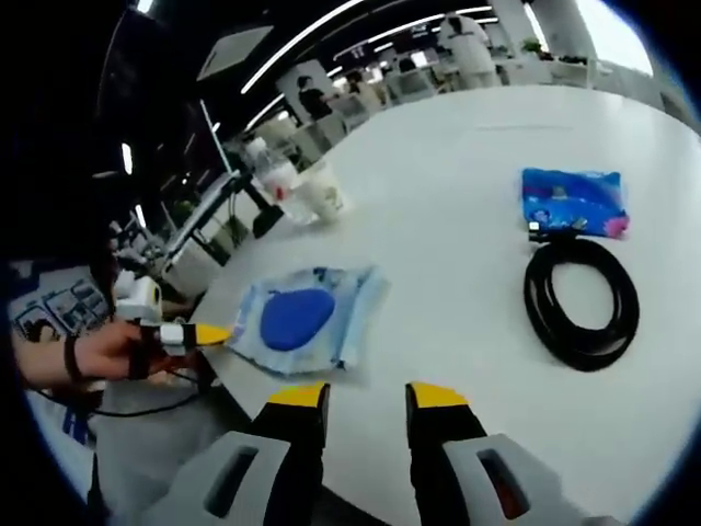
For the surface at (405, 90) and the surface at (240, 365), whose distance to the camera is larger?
The surface at (405, 90).
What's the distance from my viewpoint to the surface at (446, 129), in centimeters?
42.3 centimetres.
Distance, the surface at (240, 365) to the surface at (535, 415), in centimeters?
30.5 centimetres.
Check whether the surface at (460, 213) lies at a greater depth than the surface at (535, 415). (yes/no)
Yes.
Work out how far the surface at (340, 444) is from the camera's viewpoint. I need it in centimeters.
13.9 centimetres.
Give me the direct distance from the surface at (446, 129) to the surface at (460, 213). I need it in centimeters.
32.7 centimetres.
